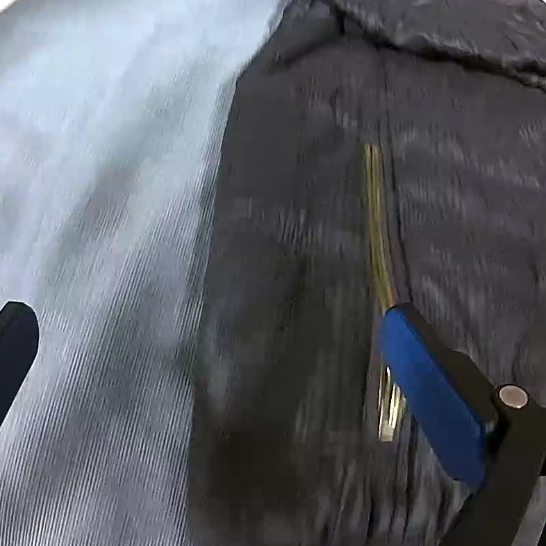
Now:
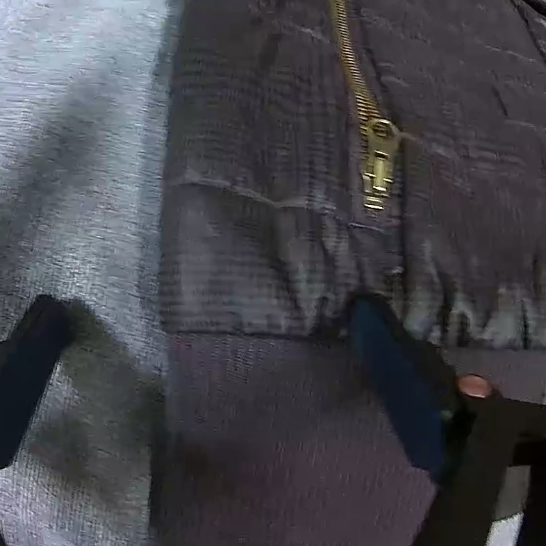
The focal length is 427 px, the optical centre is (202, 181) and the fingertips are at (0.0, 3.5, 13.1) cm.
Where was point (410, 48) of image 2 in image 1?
[448, 221]
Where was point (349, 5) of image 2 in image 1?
[386, 181]
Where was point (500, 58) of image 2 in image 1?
[539, 198]
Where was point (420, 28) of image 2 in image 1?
[459, 186]
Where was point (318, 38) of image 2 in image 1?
[351, 251]
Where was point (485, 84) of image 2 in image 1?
[521, 244]
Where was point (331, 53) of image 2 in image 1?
[365, 269]
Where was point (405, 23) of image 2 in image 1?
[444, 184]
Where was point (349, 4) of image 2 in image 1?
[385, 180]
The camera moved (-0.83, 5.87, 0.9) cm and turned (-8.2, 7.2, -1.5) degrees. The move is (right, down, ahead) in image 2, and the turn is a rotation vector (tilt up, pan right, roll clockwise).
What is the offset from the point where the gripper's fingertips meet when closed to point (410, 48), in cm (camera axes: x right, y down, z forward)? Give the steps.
Same point in image 1: (448, 221)
Lens distortion: too large to triangulate
Depth ≈ 17.2 cm
Right of the camera ≈ 9.5 cm
Down from the camera ≈ -6.1 cm
From the fingertips = (right, down, depth) - fingertips = (9.5, -6.1, 17.2) - (0.0, 3.5, 13.1) = (9.5, -9.6, 4.1) cm
Between the fingers? no
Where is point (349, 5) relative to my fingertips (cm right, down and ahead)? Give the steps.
Same point in image 1: (386, 181)
Lens distortion: too large to triangulate
Depth ≈ 18.1 cm
Right of the camera ≈ 6.9 cm
Down from the camera ≈ -8.4 cm
From the fingertips = (right, down, depth) - fingertips = (6.9, -8.4, 18.1) - (0.0, 3.5, 13.1) = (6.9, -11.9, 5.0) cm
Between the fingers? no
